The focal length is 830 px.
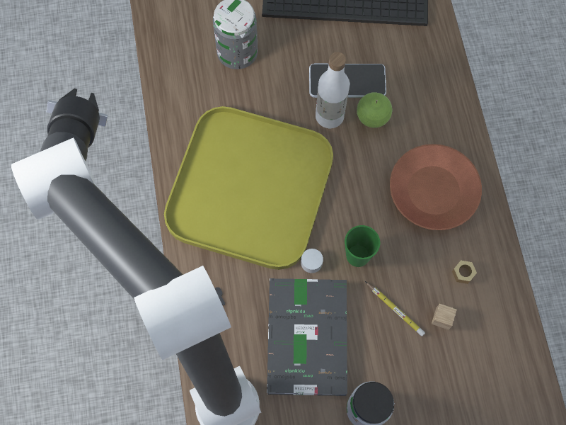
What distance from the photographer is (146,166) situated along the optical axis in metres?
2.662

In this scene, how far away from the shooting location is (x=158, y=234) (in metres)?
2.588

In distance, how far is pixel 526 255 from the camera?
2574mm

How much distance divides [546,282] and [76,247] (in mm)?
1450

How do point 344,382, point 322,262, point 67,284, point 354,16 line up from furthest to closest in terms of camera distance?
point 67,284 → point 354,16 → point 322,262 → point 344,382

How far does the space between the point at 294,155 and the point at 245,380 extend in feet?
1.637

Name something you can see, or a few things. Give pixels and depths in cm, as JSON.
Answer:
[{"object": "cup", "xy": [361, 245], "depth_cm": 162.9}, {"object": "tray", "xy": [249, 188], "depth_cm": 166.9}]

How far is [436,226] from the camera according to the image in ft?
5.337

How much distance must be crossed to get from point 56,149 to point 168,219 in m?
0.478

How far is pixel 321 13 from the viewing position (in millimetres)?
1791

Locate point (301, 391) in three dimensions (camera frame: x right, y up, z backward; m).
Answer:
(0.034, -0.326, -1.515)

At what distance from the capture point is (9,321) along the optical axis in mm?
2494

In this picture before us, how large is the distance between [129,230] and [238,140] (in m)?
0.625

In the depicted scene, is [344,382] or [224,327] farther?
[344,382]

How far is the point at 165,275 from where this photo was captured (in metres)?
1.064

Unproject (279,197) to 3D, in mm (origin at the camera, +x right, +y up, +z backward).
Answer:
(-6, 29, -1663)

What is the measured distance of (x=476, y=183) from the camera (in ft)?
5.434

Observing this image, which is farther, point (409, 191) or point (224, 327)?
point (409, 191)
